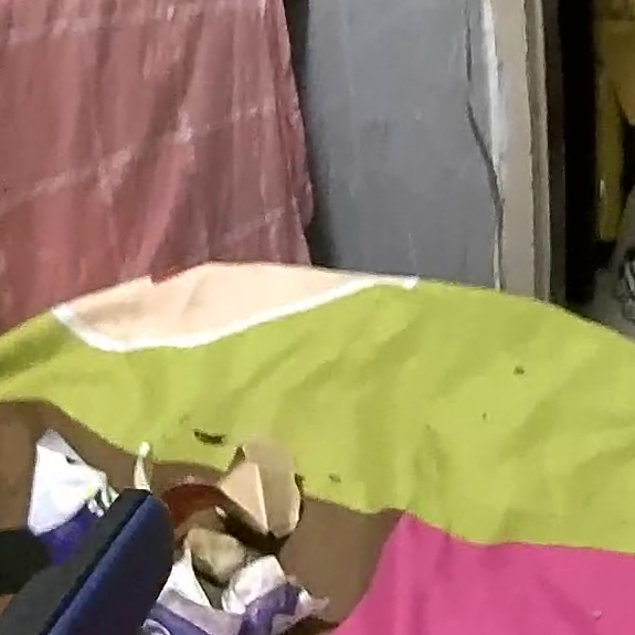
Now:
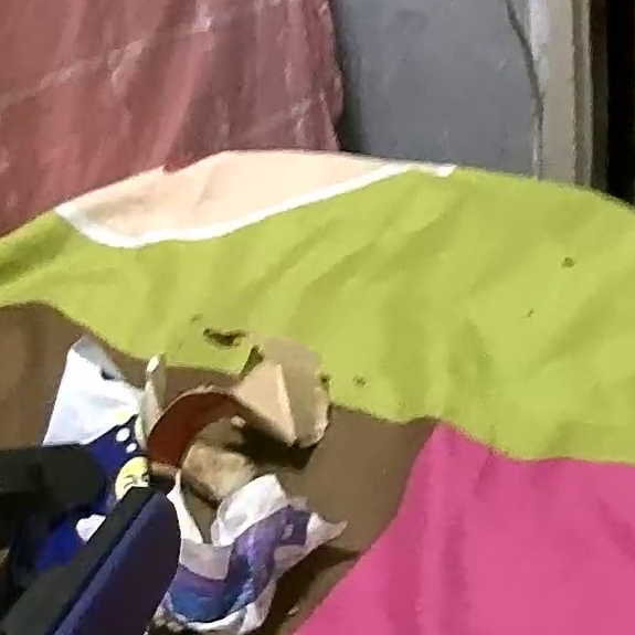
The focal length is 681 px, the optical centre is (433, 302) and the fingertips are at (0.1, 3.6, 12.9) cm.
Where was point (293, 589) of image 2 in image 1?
out of view
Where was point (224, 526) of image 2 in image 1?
[234, 596]
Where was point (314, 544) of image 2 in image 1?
[302, 615]
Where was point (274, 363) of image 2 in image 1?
[253, 463]
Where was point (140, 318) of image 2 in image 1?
[134, 418]
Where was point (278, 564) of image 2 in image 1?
[274, 629]
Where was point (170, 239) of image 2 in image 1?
[159, 345]
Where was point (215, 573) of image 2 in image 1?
out of view
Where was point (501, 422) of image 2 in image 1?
[457, 512]
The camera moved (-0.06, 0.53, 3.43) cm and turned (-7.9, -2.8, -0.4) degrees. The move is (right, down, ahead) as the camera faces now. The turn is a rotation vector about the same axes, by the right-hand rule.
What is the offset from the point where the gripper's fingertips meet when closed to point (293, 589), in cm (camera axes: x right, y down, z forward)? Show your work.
Same point in image 1: out of view, so can't triangulate
Depth by eye ≈ 16.0 cm
Right of the camera ≈ -3.6 cm
Down from the camera ≈ 7.3 cm
Offset = (right, down, depth) - fingertips = (-3.6, 7.3, 16.0) - (0.1, 3.6, 12.9) = (-3.7, 3.7, 3.1) cm
Between the fingers? no
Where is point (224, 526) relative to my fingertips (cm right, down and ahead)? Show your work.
Same point in image 1: (234, 596)
Lens distortion: too large to triangulate
Depth by eye ≈ 14.2 cm
Right of the camera ≈ -4.7 cm
Down from the camera ≈ 5.0 cm
Offset = (right, down, depth) - fingertips = (-4.7, 5.0, 14.2) - (0.1, 3.6, 12.9) = (-4.8, 1.4, 1.3) cm
Between the fingers? maybe
